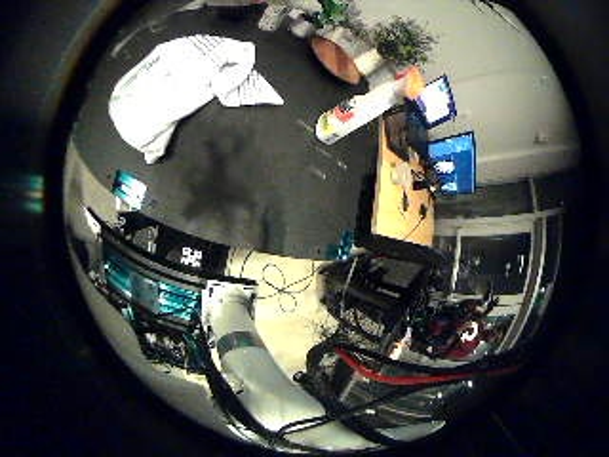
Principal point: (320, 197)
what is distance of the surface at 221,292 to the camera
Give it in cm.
I'd estimate 24.6 cm.
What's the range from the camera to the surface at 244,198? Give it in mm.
About 252 mm.
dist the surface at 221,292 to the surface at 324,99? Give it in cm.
Roughly 61.1 cm.
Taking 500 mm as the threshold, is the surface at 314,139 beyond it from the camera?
no
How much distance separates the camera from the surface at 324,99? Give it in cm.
Roughly 41.1 cm from the viewpoint.
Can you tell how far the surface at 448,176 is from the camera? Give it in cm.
Roughly 104.1 cm from the viewpoint.
